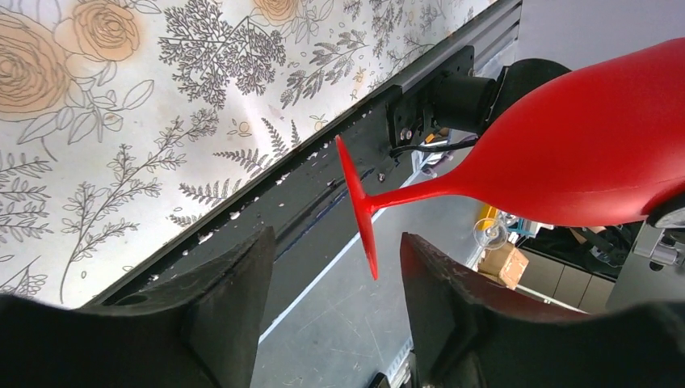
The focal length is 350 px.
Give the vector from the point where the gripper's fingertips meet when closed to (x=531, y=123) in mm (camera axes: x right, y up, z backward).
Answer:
(85, 52, -3)

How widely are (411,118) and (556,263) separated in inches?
184.80

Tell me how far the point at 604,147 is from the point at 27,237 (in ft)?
0.843

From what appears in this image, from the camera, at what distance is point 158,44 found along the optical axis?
179mm

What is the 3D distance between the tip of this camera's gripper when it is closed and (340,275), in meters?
0.241

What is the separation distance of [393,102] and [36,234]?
30.2 centimetres

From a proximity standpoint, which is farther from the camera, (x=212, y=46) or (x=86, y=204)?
(x=212, y=46)

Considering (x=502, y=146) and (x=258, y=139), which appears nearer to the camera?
(x=502, y=146)

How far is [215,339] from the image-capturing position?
0.078 meters

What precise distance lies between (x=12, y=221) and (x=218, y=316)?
141 millimetres

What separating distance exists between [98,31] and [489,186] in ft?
0.634

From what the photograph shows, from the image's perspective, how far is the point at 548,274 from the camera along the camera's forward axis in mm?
4231

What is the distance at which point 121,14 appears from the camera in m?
0.163

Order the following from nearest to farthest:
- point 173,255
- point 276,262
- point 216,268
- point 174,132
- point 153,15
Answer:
point 216,268
point 153,15
point 174,132
point 173,255
point 276,262

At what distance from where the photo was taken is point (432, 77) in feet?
1.303

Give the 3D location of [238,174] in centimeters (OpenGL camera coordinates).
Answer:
(-7.3, 1.6, -24.1)

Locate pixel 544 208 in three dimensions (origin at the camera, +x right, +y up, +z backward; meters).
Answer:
(0.090, -0.005, -0.154)

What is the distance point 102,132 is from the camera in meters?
0.170

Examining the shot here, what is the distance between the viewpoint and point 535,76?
32.8cm

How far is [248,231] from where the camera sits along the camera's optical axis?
0.860ft

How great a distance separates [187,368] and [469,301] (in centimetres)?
5.8

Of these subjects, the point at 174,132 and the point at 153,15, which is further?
the point at 174,132

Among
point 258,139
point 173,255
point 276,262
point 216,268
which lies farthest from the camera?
point 276,262

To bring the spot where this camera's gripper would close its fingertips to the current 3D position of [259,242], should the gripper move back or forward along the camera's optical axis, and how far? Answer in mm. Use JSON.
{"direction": "back", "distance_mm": 22}

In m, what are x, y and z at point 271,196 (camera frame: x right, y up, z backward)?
(-0.056, 0.001, -0.270)

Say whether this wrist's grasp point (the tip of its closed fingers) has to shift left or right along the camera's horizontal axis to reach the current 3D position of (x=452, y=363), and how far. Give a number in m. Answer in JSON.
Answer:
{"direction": "right", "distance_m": 0.027}

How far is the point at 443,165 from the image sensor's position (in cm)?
50.3
